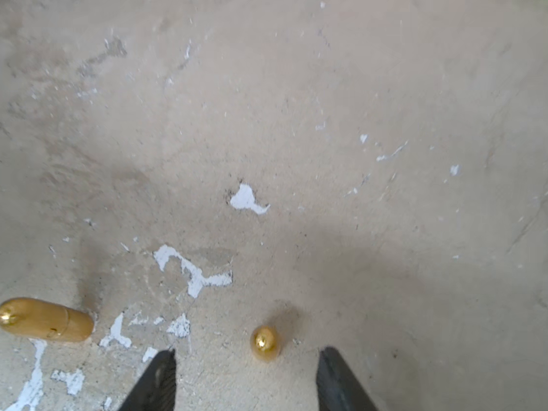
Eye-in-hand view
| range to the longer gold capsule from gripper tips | 143 millimeters |
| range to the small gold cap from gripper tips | 94 millimeters |
